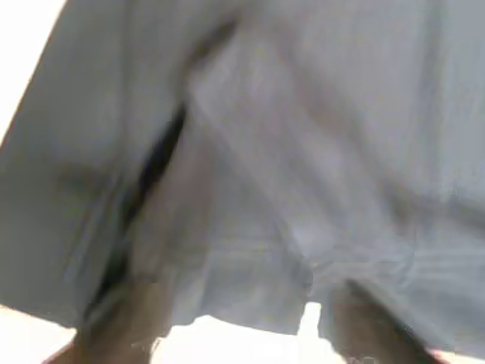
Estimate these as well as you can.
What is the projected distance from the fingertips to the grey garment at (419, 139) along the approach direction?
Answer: 14.6 cm
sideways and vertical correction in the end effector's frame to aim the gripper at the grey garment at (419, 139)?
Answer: right by 9.7 cm, down by 2.9 cm
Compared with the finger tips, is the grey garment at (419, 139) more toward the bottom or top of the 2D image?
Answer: top
